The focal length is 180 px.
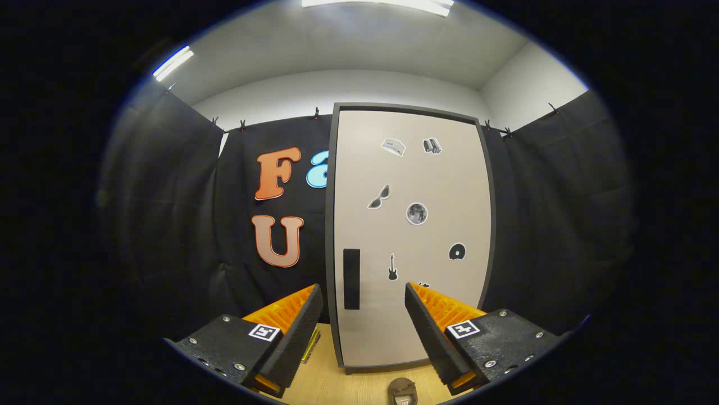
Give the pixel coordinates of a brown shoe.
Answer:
[402, 391]

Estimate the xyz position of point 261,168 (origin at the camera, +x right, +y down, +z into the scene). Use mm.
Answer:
(-554, -257, 861)

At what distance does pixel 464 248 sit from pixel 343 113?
415 millimetres

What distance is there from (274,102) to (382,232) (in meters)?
1.910

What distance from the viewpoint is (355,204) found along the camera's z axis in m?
0.329

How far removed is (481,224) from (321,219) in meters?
0.638

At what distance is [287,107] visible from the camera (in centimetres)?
138.7

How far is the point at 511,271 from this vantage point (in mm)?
778

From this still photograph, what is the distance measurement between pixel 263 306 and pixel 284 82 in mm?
2370

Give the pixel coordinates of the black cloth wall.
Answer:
(185, 225)

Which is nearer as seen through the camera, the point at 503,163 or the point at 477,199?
the point at 477,199

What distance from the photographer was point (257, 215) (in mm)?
820

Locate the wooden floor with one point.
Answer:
(331, 382)

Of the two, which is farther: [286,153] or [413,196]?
[286,153]

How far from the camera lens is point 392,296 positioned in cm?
31.3

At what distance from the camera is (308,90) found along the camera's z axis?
1425 millimetres

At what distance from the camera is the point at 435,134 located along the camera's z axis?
350 mm

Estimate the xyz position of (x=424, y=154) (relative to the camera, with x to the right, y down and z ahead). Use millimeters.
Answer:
(123, -129, 343)

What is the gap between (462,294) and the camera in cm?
31.3

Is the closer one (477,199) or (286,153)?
(477,199)

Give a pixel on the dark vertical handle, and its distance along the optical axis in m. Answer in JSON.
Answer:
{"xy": [351, 279], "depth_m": 0.312}
